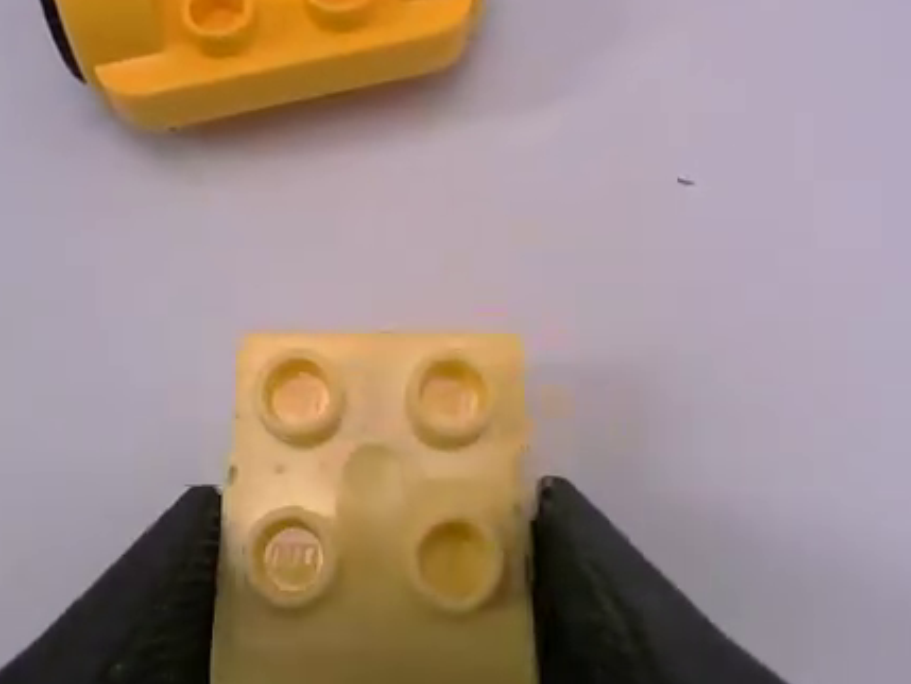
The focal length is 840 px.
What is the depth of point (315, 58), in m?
0.109
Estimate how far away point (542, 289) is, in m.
0.116
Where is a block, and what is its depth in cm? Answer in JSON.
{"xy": [374, 602], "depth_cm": 8.3}
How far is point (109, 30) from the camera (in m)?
0.107
